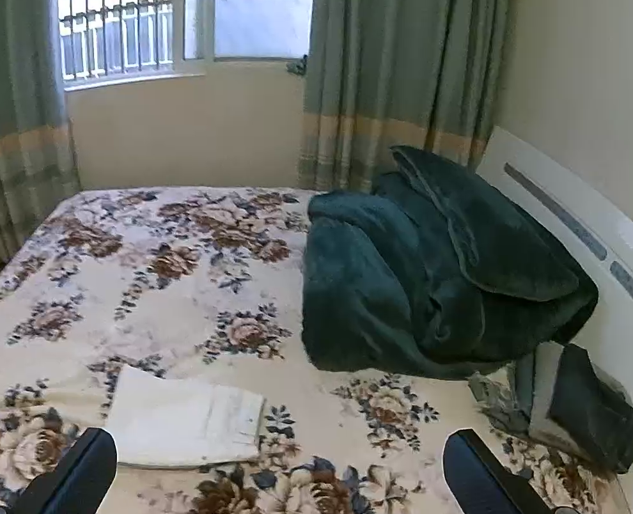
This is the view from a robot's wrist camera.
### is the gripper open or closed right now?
it's open

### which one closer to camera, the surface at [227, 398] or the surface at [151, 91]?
the surface at [227, 398]

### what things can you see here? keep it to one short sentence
there's a bed with a floral sheet, a dark green blanket, a white folded cloth, some dark fabric items, curtains and a window.

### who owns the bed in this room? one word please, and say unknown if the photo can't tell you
unknown

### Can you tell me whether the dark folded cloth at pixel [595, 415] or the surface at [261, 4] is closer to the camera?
the dark folded cloth at pixel [595, 415]

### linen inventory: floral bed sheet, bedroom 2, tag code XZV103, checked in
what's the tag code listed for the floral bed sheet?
the tag code listed is XZV103.

